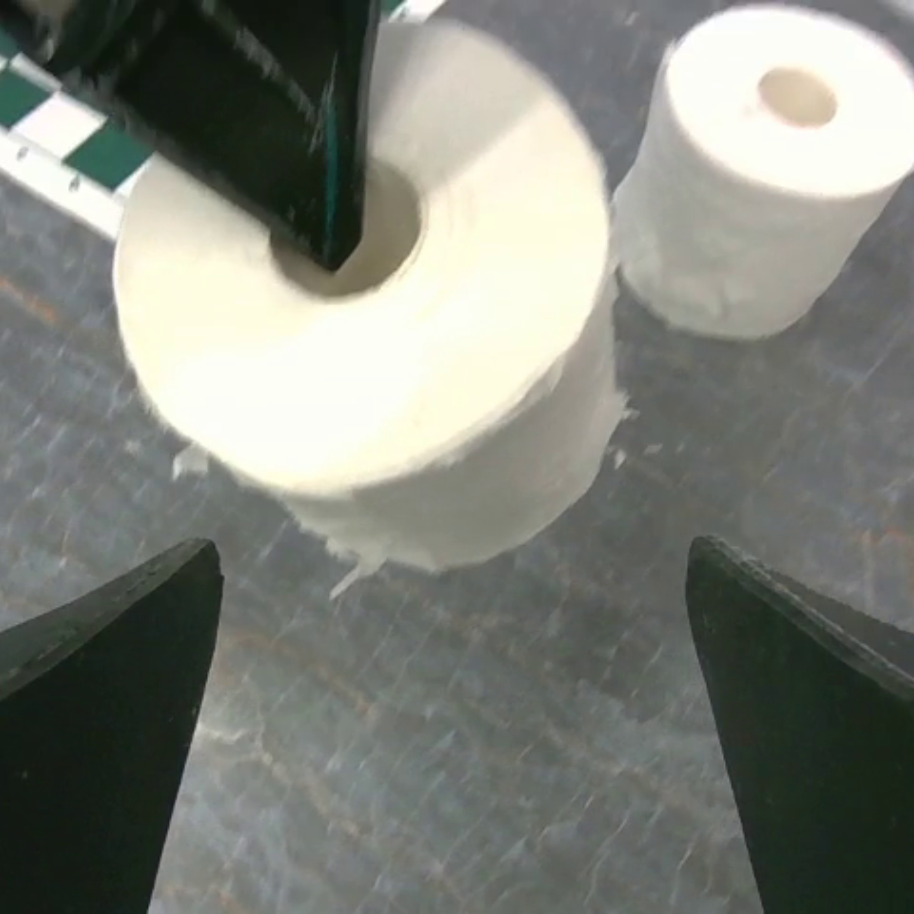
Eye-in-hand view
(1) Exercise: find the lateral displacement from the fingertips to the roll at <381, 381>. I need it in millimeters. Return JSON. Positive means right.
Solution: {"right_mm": -14}
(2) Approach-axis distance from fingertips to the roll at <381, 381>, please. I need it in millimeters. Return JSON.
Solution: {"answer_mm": 34}
